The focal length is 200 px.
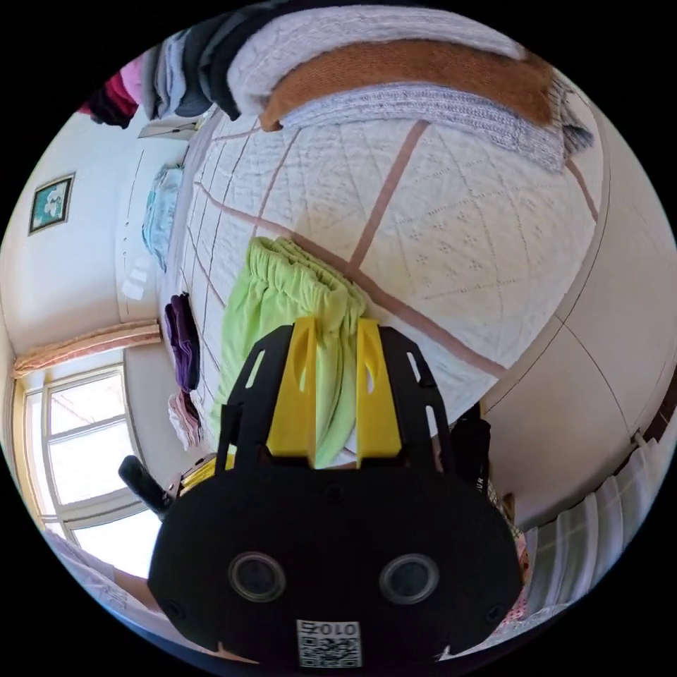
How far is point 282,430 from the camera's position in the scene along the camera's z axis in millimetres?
65

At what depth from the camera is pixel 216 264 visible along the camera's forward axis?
0.30 meters

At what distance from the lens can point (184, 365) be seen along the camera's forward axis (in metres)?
0.48

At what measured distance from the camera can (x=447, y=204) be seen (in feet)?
0.28

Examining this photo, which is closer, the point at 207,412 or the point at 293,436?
the point at 293,436

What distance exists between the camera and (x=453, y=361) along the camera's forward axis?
0.376ft

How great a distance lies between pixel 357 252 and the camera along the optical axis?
0.426 ft

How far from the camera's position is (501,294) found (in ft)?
0.28

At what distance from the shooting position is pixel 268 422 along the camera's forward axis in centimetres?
6.7

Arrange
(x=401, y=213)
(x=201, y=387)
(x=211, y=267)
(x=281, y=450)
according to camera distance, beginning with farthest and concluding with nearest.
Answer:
(x=201, y=387) > (x=211, y=267) > (x=401, y=213) > (x=281, y=450)

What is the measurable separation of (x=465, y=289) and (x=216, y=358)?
440mm

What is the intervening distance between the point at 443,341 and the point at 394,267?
5.6 cm

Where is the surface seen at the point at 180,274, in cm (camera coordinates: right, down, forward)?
(-57.7, -26.0, 55.0)

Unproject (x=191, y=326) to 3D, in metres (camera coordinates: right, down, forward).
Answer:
(-0.404, -0.056, 0.450)

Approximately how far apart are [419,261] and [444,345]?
54 millimetres

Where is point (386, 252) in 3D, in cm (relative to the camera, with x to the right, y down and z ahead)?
(3.0, -6.1, 11.8)

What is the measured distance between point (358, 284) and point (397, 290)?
0.03m

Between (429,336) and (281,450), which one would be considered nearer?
(281,450)

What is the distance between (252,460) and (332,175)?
0.19m

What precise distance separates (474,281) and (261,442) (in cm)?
12.9

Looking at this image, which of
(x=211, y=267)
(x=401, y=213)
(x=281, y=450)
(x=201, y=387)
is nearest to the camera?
(x=281, y=450)

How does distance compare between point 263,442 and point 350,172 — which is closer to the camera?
point 263,442

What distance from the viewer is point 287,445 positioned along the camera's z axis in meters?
0.06
